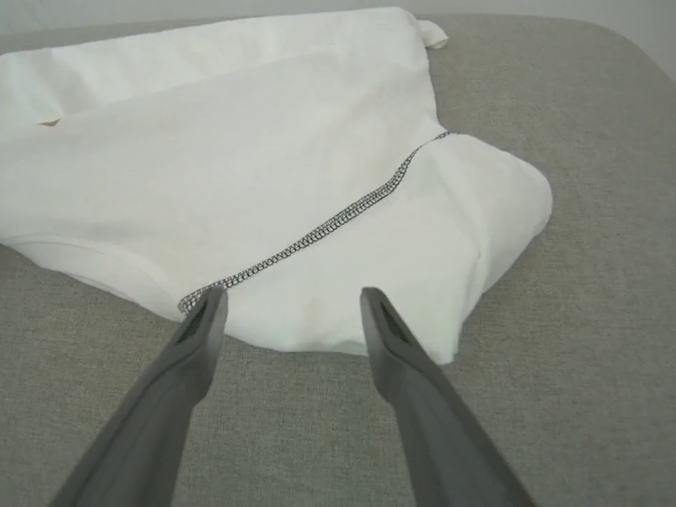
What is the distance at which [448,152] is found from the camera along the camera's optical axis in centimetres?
18.9

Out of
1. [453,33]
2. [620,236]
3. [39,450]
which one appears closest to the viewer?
[39,450]

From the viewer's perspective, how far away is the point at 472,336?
18.2 centimetres

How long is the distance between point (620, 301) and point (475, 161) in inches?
4.14

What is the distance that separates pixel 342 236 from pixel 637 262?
165 millimetres

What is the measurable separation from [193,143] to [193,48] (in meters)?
0.110

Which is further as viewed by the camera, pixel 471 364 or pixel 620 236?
pixel 620 236

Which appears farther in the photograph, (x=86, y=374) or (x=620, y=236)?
(x=620, y=236)

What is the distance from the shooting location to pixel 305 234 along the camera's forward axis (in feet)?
0.620

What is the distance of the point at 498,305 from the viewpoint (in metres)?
0.190

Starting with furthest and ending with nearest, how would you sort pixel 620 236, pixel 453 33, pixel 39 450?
pixel 453 33 > pixel 620 236 > pixel 39 450

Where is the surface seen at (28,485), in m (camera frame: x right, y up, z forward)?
(-0.146, -0.111, 0.143)

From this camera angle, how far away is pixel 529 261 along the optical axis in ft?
0.668

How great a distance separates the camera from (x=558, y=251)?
20.8 cm

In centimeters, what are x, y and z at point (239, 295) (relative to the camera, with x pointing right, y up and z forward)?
(-4.9, -2.1, 16.6)

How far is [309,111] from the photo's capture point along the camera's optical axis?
223 millimetres

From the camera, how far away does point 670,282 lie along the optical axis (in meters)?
0.203

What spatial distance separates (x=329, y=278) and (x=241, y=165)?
89 millimetres

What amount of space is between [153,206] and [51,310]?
0.275ft

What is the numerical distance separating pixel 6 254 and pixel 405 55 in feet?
0.996

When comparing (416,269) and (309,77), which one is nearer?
(416,269)

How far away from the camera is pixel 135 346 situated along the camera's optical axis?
6.75 inches

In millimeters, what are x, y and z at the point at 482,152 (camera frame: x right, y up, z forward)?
(74, 53, 191)
